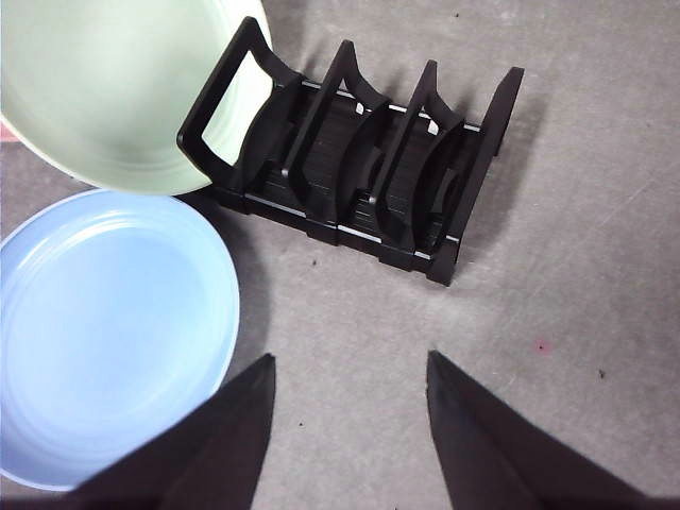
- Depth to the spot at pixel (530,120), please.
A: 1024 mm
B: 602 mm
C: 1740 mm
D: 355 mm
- D: 355 mm
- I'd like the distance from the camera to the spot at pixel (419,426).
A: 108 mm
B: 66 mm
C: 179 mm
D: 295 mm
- D: 295 mm
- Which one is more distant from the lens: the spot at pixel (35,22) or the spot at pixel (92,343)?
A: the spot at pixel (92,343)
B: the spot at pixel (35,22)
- A: the spot at pixel (92,343)
